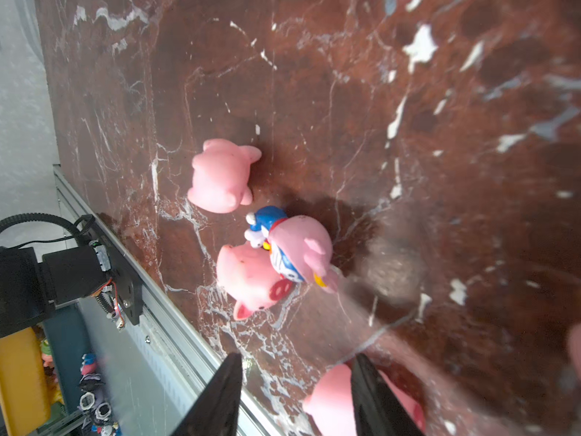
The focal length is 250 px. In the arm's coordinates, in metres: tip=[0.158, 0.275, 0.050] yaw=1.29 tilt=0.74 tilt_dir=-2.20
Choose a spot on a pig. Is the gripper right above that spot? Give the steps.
Pig: at (251, 282)
Where the gripper would land: (343, 315)
Offset right in the picture ≈ -0.034 m
Offset up in the picture ≈ 0.017 m
Picture right, in the arm's axes = (cos(yaw), sin(yaw)) = (cos(1.29), sin(1.29)) = (0.277, 0.961)
Picture up, in the arm's axes = (-sin(yaw), cos(yaw)) = (-0.961, 0.277)
Move = offset right × picture right + offset up × picture up = -0.034 × (0.277, 0.961) + 0.017 × (-0.961, 0.277) = (-0.026, -0.028) m
Goal = tip + move = (0.158, 0.275) + (-0.026, -0.028) = (0.132, 0.247) m
Length of the move = √((-0.026)² + (-0.028)²) = 0.038 m
Lined up (within 0.02 m)? 0.038 ≥ 0.02, so no
